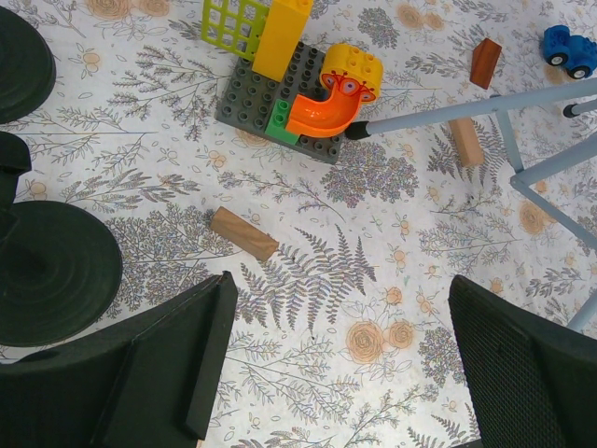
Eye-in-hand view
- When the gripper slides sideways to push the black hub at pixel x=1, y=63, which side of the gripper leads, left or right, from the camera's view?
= left
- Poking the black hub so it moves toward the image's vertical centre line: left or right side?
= left
